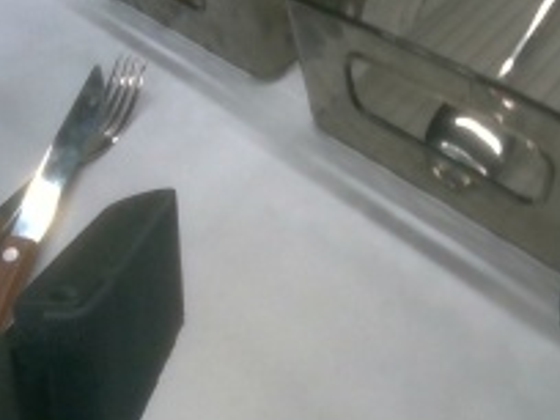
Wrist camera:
Q: Roughly how far is point (511, 234) from point (89, 157) in the actual scene, in centimetres?
A: about 19.5 cm
Q: In this photo, does point (413, 157) lie less than 10 cm from the point the shot was taken from?
A: no
Q: More than 30 cm between the camera and point (432, 179)?
A: no
Q: Camera-to-point (514, 226) range, in centimetres?
A: about 21.3 cm
Q: Is the gap between the camera and point (350, 311) smaller than 10 cm?
A: no
